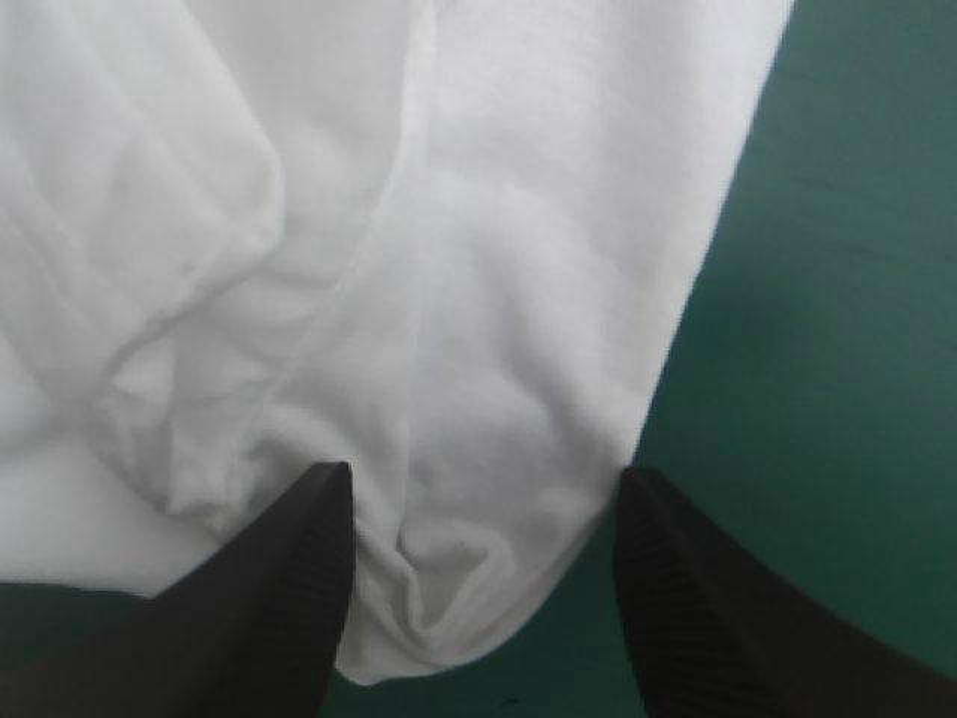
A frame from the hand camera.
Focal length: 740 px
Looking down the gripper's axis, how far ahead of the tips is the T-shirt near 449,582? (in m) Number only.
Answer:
0.005
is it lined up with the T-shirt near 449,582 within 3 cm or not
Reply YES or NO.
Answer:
YES.
